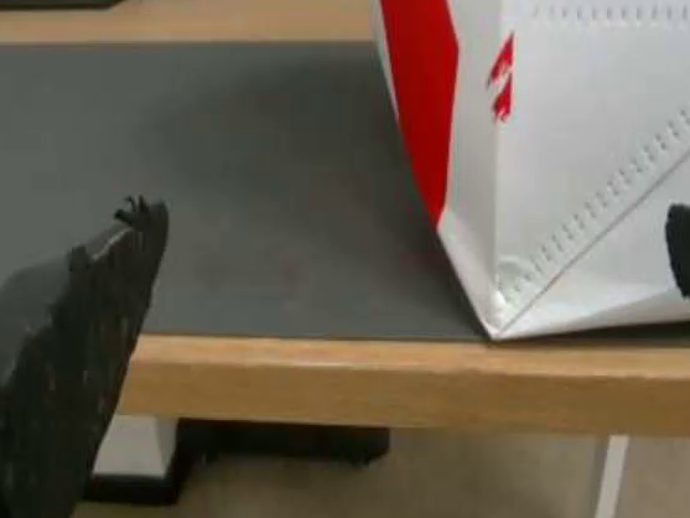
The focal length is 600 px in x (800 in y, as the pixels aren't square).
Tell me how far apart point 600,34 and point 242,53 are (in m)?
0.422

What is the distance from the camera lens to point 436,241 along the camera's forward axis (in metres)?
0.327

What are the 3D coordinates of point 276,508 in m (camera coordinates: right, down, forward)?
(-0.131, 0.366, 1.202)

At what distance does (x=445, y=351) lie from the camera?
273 millimetres

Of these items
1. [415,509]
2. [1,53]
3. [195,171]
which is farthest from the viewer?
[415,509]

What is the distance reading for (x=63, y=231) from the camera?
1.103 feet

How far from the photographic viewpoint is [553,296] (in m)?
0.260

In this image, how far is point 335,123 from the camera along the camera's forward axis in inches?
17.33

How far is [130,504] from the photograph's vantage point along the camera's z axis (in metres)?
1.241

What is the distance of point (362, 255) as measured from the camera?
1.038 ft

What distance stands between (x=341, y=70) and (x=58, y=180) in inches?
9.88

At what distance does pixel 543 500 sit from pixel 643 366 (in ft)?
3.290

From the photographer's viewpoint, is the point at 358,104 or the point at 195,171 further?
the point at 358,104

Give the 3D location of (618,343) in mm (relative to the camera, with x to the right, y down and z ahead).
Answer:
(126, 29, 272)

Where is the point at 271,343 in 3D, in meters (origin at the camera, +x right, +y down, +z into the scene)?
(-0.032, 0.029, 0.275)

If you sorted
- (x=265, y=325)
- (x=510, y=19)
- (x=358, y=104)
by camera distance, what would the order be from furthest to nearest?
1. (x=358, y=104)
2. (x=265, y=325)
3. (x=510, y=19)

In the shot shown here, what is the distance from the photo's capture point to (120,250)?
11.1 centimetres

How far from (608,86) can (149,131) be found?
32.4cm

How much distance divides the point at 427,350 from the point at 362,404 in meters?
0.035

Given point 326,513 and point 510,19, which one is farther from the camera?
point 326,513

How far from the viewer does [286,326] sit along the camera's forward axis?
28.0cm

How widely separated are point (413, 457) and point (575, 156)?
1087 millimetres

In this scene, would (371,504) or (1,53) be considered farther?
(371,504)
